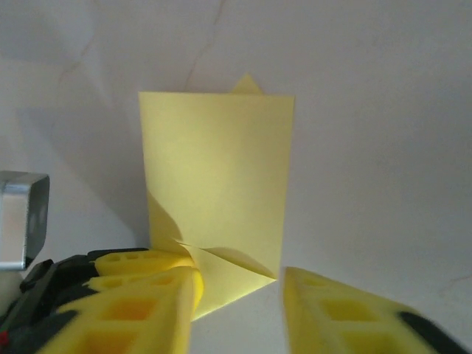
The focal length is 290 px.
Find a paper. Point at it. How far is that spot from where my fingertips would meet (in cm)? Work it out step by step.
Where the fingertips would meet: pixel (238, 280), depth: about 9.4 cm
Paper: pixel (217, 149), depth: about 17.1 cm
Ahead = object depth - fingertip depth = 17.1 - 9.4 = 7.7 cm
Right of the fingertips: about -1.2 cm
Down from the fingertips: about -5.0 cm
Total distance = sqrt(ahead^2 + right^2 + down^2) = sqrt(7.7^2 + (-1.2)^2 + (-5.0)^2) = 9.3 cm
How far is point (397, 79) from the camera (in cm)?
11.4
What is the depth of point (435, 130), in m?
0.111
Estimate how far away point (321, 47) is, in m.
0.129
